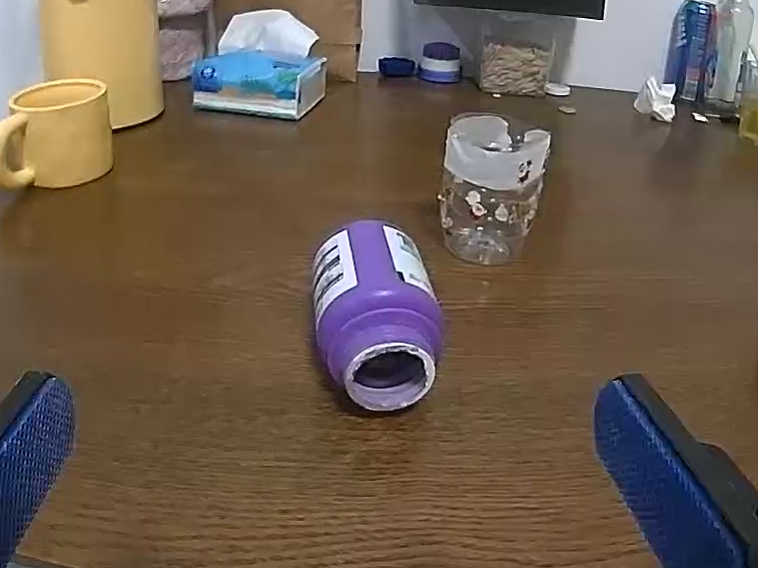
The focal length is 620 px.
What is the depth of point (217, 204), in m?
0.497
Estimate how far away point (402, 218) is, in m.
0.486
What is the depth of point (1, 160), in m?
0.463
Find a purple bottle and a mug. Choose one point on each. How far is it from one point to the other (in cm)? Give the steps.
Purple bottle: pixel (377, 318), depth ≈ 27.8 cm
Mug: pixel (61, 118), depth ≈ 49.2 cm
Gap in the image plane ≈ 28.1 cm
Depth gap = 49.2 - 27.8 = 21.4 cm
Straight-line distance = sqrt(gap in the image plane^2 + depth gap^2) = sqrt(28.1^2 + 21.4^2) = 35.3 cm
